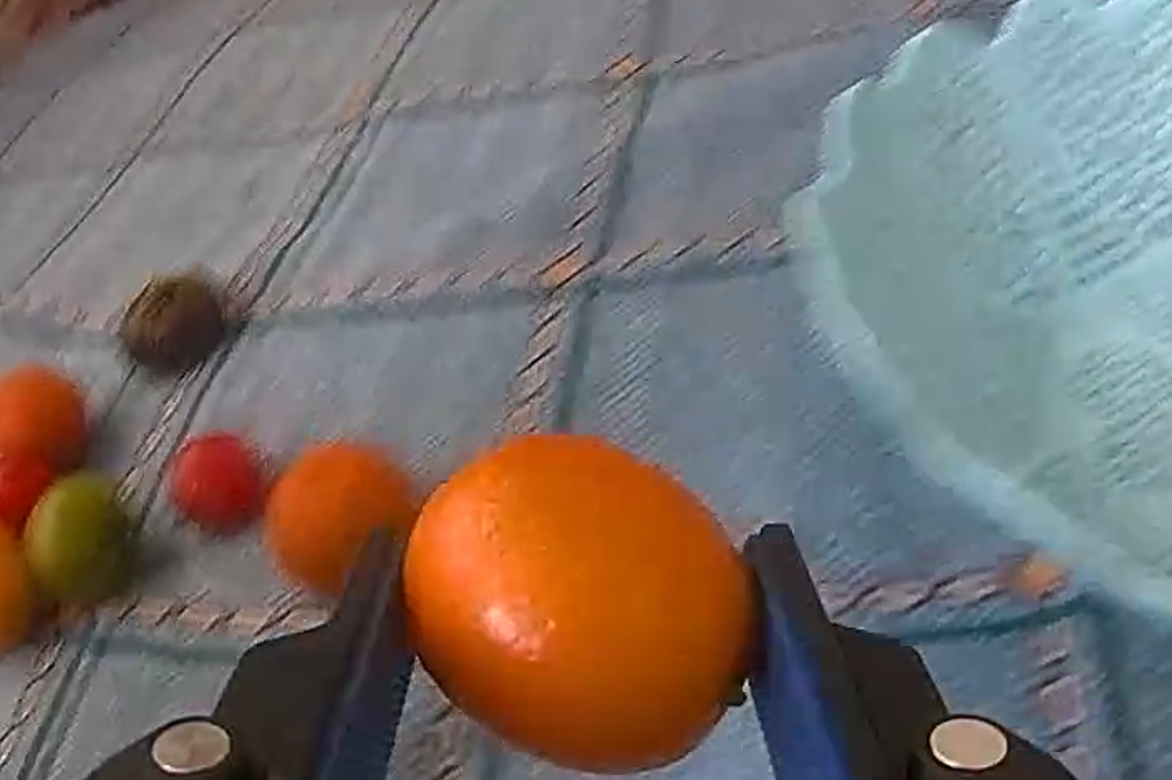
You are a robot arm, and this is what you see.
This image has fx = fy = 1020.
Towing the red tomato at (217,482) and the orange at (577,593) away from the lens together, is the orange at (577,593) the trailing one?
A. no
B. yes
B
Suppose a person claims the orange at (577,593) is closer to the lens than the red tomato at (217,482). Is that person right or wrong?
A. right
B. wrong
A
Rotate this picture by 180°. Which side is the orange at (577,593) on relative to the red tomato at (217,482), right or left?
A. left
B. right
A
If you're looking at the red tomato at (217,482) in the image and want to look at the orange at (577,593) next, which way do you shift your gaze, right or left?
A. right
B. left
A
